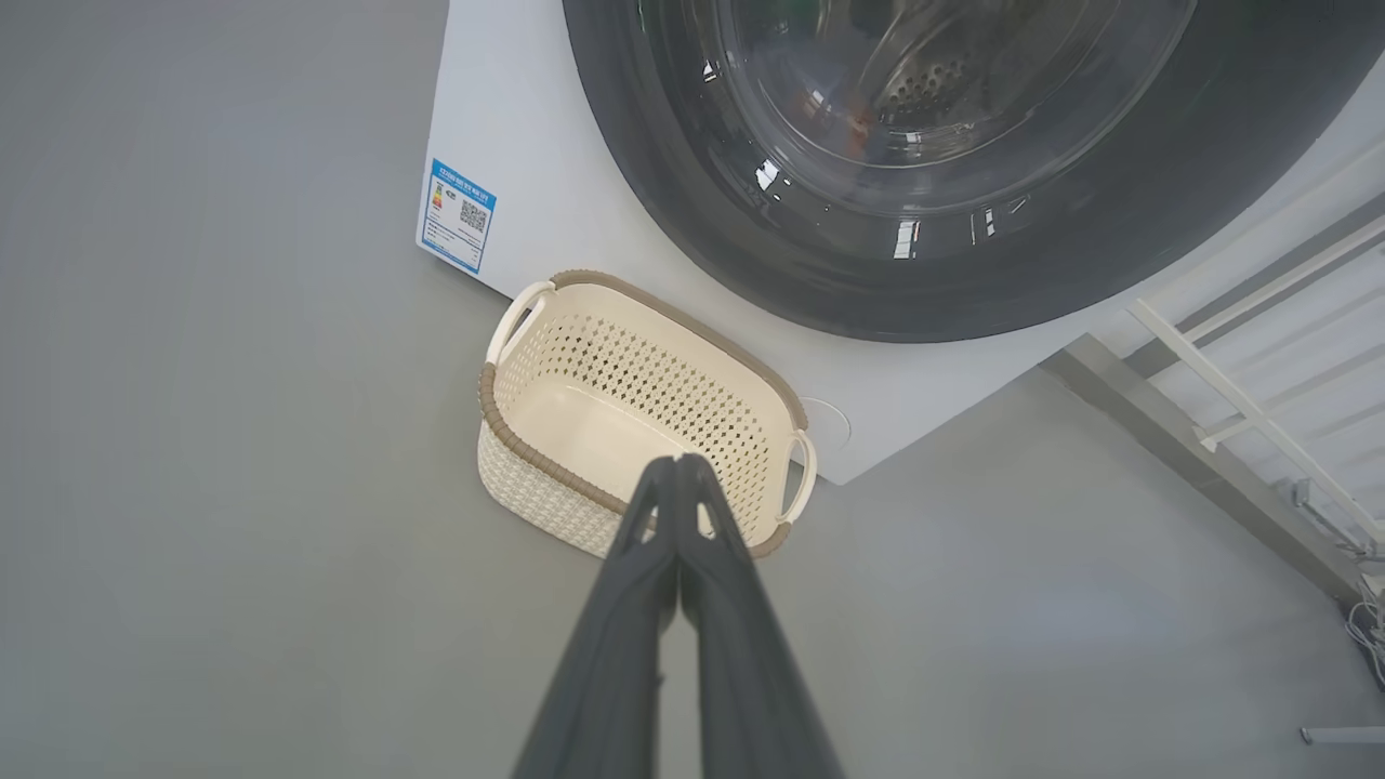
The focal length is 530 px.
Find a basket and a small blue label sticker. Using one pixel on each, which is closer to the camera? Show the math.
Basket: pixel (618, 387), depth ≈ 56.8 cm
Small blue label sticker: pixel (459, 203), depth ≈ 49.0 cm
Comparison: 49.0 < 56.8
Closer to the camera: small blue label sticker
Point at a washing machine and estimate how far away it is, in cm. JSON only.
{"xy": [896, 180], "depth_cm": 39.2}
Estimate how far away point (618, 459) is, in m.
0.543
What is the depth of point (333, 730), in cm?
32.1
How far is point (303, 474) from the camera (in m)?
0.393
